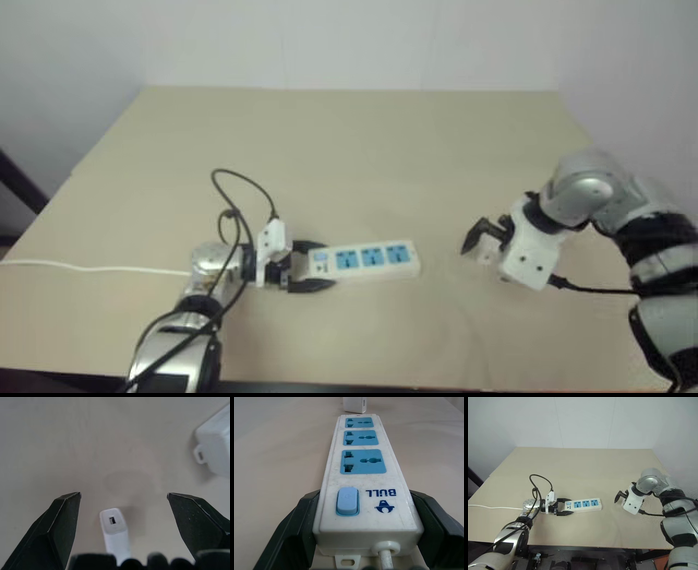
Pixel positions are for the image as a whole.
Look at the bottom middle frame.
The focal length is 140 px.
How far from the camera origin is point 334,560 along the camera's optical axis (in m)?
0.09

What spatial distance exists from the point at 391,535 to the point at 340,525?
25mm

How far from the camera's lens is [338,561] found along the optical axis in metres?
0.09

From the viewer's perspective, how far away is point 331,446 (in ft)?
0.44

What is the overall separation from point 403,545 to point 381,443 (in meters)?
0.09

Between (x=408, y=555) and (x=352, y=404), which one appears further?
(x=352, y=404)

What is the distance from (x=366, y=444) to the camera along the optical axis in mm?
131

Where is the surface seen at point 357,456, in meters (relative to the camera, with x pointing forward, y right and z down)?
(0.116, 0.007, -0.023)

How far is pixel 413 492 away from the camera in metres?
0.09

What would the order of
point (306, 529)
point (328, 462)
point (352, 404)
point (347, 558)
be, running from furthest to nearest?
point (352, 404), point (328, 462), point (347, 558), point (306, 529)

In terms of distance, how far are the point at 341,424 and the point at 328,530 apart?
144 mm

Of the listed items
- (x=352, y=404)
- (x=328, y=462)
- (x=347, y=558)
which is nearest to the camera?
(x=347, y=558)

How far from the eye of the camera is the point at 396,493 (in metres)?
0.08

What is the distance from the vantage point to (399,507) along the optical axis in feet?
0.25

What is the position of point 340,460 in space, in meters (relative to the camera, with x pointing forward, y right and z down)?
(0.113, -0.006, -0.019)

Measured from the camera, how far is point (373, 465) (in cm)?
10.6

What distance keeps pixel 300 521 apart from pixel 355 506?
27mm

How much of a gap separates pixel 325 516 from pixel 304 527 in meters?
0.01

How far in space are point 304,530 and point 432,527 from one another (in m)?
0.06

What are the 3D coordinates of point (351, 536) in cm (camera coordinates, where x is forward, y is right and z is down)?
(7.0, 0.1, 2.6)

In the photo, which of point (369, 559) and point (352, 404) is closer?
point (369, 559)

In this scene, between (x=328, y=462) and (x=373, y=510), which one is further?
(x=328, y=462)

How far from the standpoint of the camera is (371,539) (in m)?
0.07
